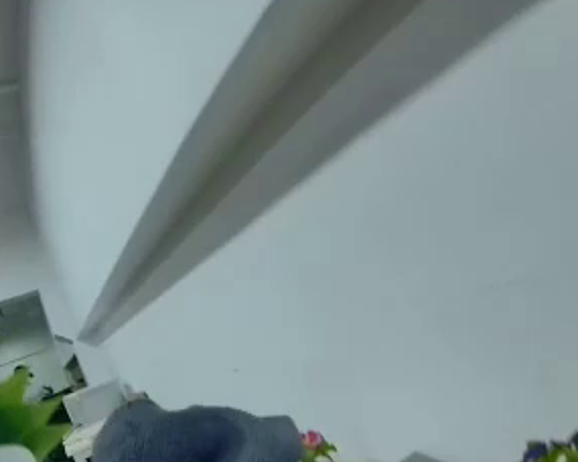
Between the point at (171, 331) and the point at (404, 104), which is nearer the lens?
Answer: The point at (404, 104)
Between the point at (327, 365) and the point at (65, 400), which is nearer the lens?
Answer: The point at (327, 365)
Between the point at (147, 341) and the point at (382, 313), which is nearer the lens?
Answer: The point at (382, 313)
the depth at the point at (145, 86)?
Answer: 0.613m
